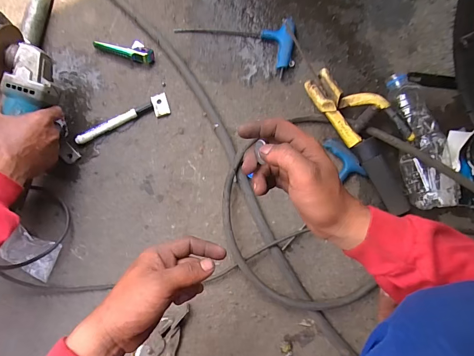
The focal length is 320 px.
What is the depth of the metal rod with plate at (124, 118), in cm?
54.7
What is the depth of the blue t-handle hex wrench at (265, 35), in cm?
54.1
